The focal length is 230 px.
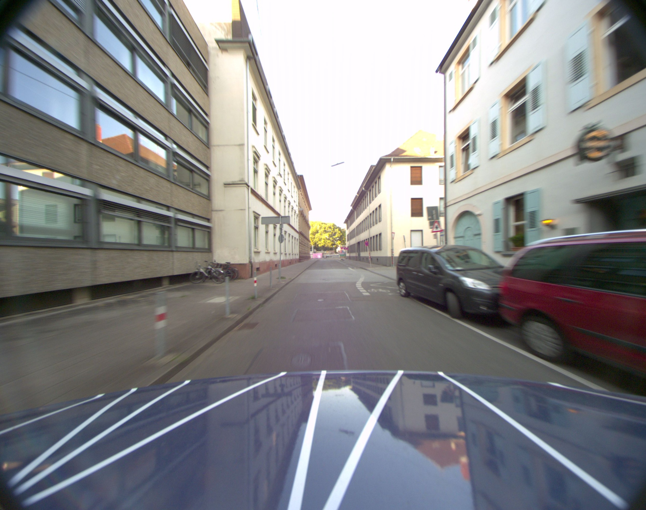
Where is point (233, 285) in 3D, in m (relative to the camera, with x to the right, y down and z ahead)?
(-4.77, 1.44, 11.88)

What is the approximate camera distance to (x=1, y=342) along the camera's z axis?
421cm

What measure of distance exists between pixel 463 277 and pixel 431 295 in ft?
3.16

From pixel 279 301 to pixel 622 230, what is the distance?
976 centimetres

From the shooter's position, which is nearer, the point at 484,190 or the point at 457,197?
the point at 484,190

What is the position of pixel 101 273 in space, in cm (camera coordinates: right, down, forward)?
(-672, 49, 685)

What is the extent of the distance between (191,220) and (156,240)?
16.8 ft

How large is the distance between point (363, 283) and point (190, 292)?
28.3 feet

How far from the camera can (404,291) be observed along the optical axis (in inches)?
308

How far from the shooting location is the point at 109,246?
713cm

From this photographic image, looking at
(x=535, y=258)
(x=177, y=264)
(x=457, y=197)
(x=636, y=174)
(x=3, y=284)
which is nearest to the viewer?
(x=535, y=258)

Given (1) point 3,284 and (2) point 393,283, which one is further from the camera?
(2) point 393,283

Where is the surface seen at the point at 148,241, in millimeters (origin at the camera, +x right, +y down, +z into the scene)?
(-20185, -1786, 26018)

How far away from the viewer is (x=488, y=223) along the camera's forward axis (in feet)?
30.6

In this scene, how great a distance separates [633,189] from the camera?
4947 millimetres

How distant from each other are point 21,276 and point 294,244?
99.6 ft

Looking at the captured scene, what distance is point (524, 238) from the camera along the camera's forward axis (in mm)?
7685

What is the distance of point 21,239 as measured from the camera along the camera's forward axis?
519cm

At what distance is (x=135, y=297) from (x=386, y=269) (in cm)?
1895

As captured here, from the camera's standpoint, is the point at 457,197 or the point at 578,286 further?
the point at 457,197

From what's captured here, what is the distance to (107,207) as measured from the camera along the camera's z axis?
7014 millimetres

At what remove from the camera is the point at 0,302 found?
472cm

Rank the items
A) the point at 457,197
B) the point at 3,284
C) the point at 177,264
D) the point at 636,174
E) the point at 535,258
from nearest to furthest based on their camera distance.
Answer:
1. the point at 535,258
2. the point at 3,284
3. the point at 636,174
4. the point at 177,264
5. the point at 457,197
